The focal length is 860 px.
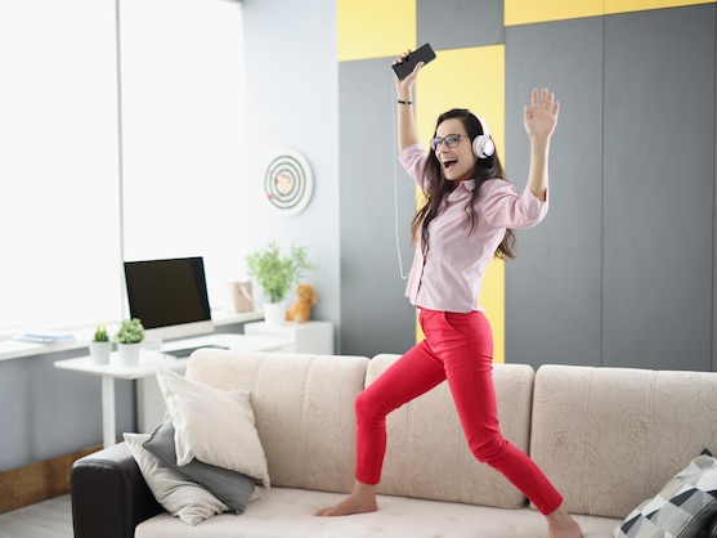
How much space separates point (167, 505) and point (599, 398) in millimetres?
1349

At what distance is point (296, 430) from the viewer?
2926 millimetres

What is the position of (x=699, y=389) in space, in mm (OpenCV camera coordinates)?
(1010, 356, 2560)

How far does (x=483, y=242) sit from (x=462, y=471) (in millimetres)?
735

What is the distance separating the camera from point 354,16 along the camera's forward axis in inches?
207

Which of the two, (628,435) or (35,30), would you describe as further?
(35,30)

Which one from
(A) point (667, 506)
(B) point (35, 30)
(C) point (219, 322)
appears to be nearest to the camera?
(A) point (667, 506)

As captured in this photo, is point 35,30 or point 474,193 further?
point 35,30

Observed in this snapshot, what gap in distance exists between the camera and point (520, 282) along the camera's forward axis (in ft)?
15.8

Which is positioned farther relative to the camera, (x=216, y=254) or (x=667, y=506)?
(x=216, y=254)

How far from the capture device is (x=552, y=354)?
4765 mm

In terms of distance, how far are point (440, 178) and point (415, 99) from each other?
238cm

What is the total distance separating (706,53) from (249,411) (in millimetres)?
2973

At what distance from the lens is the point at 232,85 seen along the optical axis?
5.74m

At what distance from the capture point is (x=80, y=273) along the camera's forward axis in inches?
181

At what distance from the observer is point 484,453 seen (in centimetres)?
249

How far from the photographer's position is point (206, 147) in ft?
18.1

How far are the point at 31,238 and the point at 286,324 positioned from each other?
1656 millimetres

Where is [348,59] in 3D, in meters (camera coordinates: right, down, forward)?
(-0.06, -1.28, 5.28)

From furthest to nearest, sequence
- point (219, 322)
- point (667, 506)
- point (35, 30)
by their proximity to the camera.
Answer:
point (219, 322) > point (35, 30) > point (667, 506)

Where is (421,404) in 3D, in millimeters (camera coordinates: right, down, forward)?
(208, 448, 2847)

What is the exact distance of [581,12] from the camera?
15.1 feet

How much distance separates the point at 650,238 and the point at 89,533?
10.4 feet
